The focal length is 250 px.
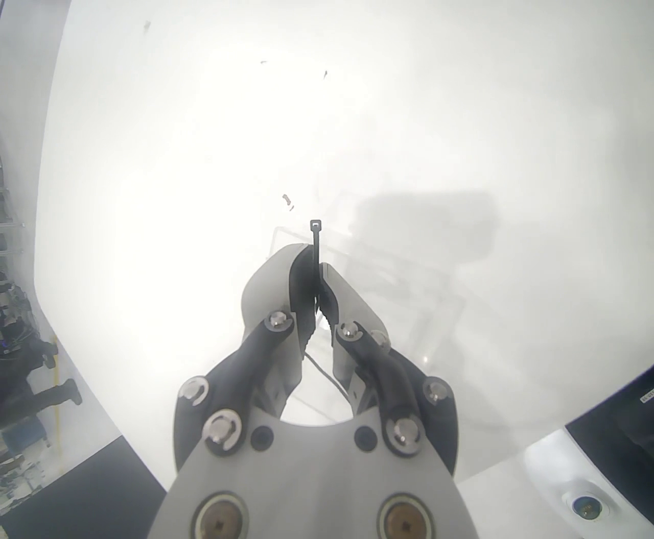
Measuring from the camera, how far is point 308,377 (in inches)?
7.73

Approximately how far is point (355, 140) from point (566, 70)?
0.341 ft

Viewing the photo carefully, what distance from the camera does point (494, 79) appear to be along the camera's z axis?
0.362 feet

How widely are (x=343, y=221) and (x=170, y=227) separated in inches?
6.79

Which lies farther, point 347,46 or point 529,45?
point 347,46

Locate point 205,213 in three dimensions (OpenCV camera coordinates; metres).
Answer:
(-0.096, -0.048, 0.206)

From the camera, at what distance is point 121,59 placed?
0.213m

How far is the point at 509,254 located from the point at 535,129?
0.198 feet

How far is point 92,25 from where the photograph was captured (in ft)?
0.733

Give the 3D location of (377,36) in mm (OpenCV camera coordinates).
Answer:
(32, -128, 127)

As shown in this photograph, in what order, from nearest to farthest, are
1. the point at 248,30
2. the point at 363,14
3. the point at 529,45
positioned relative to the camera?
the point at 529,45
the point at 363,14
the point at 248,30

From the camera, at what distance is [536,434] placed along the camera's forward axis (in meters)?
0.131

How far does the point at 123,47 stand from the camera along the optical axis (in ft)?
0.686

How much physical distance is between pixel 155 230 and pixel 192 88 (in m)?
0.133

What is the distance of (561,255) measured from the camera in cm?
11.3

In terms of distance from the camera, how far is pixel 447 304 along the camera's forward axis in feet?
0.461

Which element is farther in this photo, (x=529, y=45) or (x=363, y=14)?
(x=363, y=14)
